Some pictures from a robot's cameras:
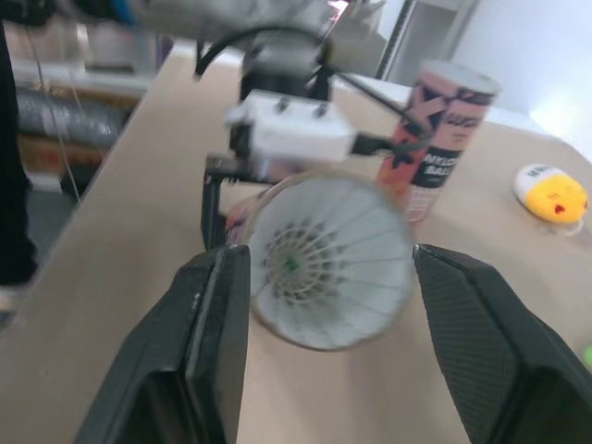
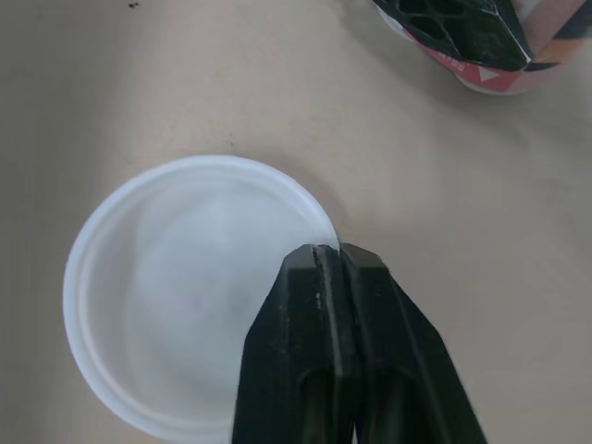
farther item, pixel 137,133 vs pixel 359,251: Pixel 137,133
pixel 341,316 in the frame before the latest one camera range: 16.5 centimetres
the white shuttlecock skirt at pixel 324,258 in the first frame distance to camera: 17.6 centimetres
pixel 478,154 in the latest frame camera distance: 12.5 centimetres
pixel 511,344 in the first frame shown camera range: 6.1 centimetres
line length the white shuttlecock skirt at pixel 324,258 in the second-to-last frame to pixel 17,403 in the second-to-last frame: 17.4 centimetres
